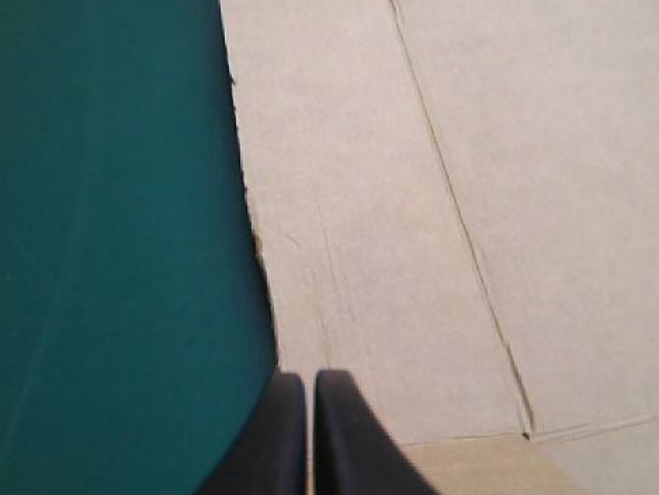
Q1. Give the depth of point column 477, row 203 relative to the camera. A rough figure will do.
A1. Maybe 0.34 m.

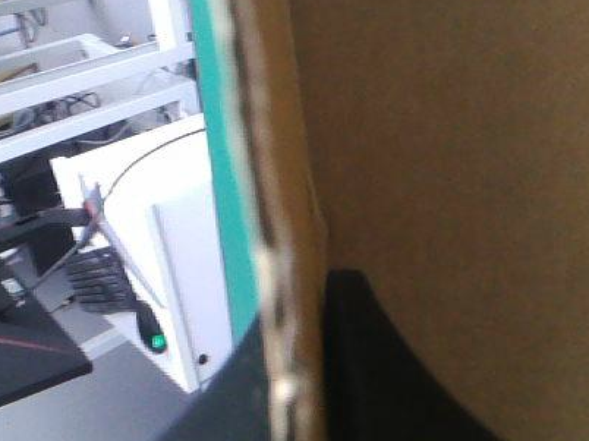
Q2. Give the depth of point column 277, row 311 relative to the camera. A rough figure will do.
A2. Maybe 0.10 m.

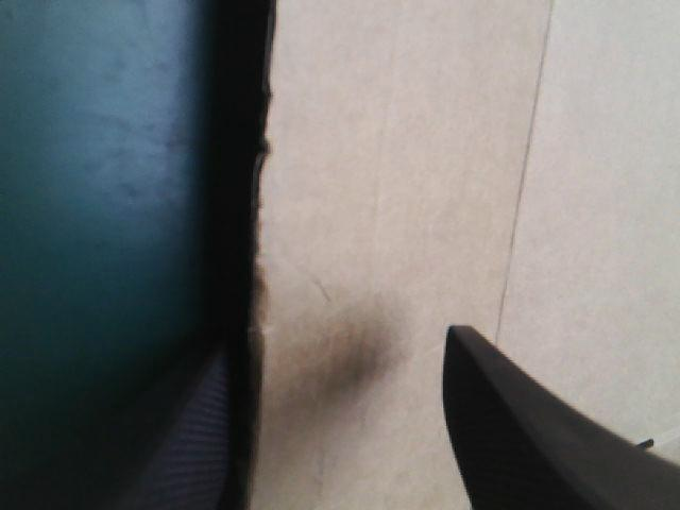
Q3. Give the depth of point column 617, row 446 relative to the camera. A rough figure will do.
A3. Maybe 0.07 m.

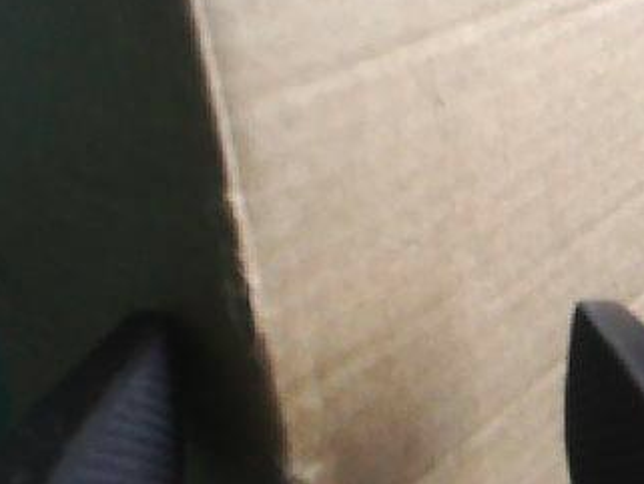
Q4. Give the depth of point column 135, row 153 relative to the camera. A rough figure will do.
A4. Maybe 0.11 m.

